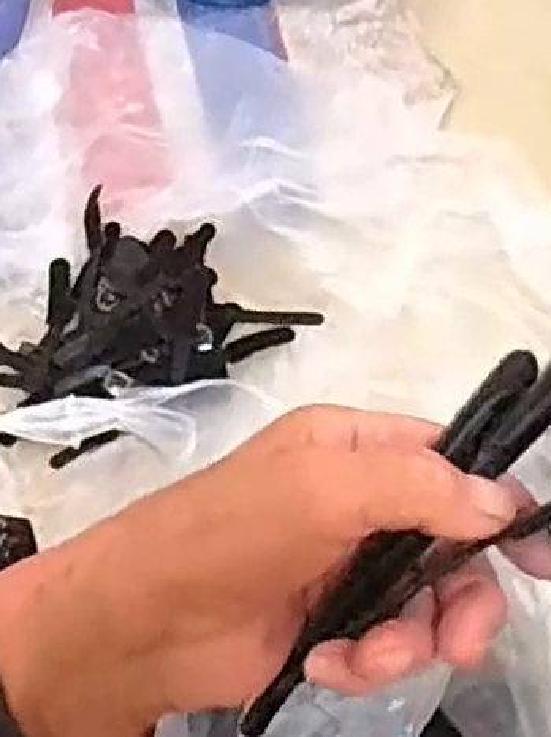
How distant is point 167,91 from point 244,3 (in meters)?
0.112

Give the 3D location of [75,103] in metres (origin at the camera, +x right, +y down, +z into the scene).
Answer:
(-0.176, -0.233, 0.867)

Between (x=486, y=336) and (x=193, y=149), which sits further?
(x=193, y=149)

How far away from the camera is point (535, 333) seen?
741mm

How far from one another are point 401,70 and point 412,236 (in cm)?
18.1

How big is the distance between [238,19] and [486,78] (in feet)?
0.761

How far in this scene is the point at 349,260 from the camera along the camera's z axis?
0.830 metres

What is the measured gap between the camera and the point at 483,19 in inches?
35.50

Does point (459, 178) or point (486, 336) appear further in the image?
point (459, 178)

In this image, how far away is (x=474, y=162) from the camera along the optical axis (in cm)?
85.3

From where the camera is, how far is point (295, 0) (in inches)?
36.74

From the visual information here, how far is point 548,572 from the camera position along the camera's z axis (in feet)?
0.929

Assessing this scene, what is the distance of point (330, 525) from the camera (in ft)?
0.826

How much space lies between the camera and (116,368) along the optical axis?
0.785 metres

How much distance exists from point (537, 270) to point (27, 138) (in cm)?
44.3

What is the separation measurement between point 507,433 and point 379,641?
0.066 m

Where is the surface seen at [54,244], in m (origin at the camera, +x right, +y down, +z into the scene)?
(-0.182, -0.102, 0.821)

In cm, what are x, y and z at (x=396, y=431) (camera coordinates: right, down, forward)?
(3.4, 1.7, 29.0)

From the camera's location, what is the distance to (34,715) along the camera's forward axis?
25.9cm

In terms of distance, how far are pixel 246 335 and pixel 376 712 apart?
0.342 meters
